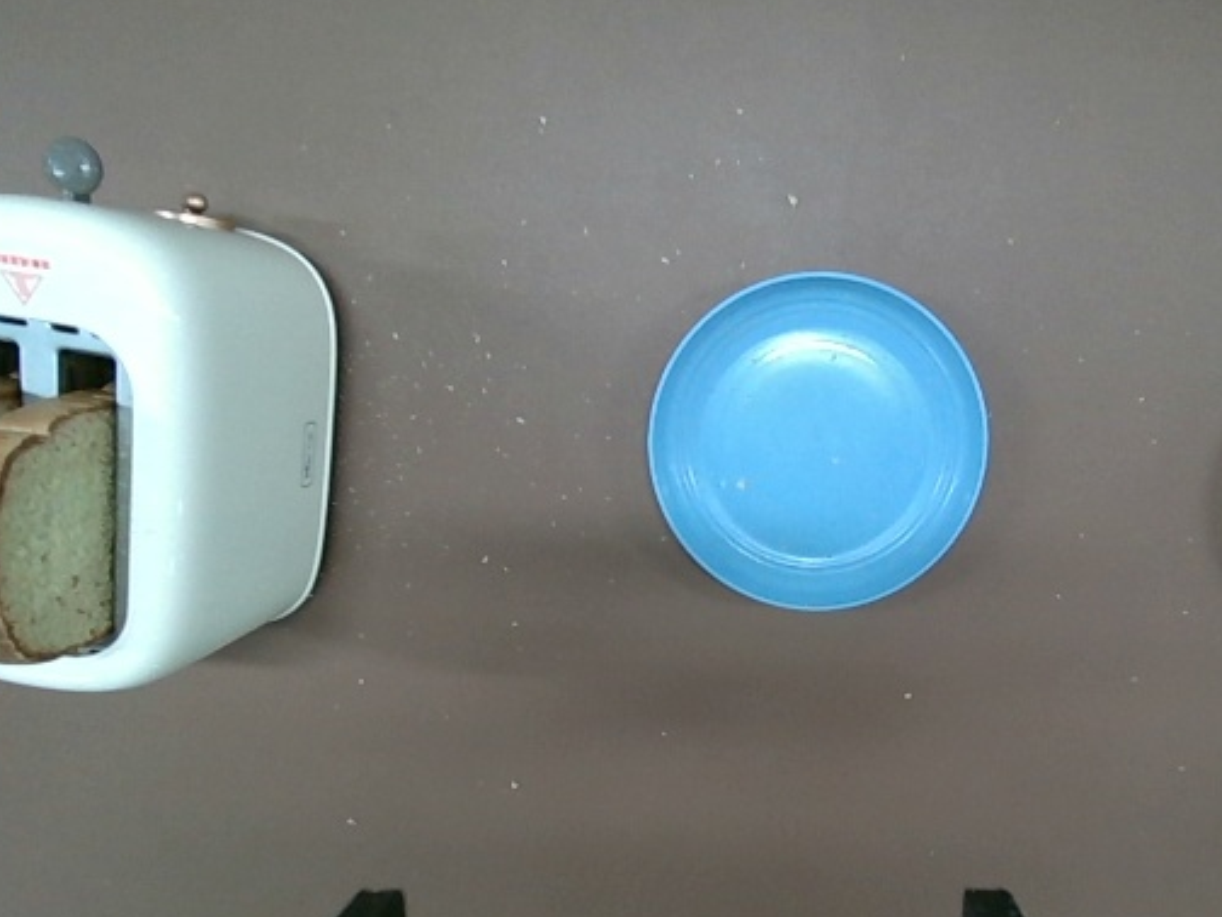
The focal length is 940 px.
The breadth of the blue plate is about 7.8 inches.
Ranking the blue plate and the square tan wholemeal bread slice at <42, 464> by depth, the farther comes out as the blue plate.
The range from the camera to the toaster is 16.1 inches.
